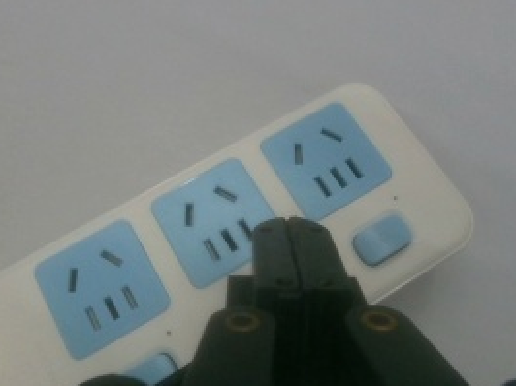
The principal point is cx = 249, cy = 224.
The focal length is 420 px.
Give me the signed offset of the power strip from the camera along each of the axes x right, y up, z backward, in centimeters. (-4.6, -2.6, -12.9)
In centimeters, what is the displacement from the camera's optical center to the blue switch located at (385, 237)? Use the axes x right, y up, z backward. (4.3, -0.4, -13.3)
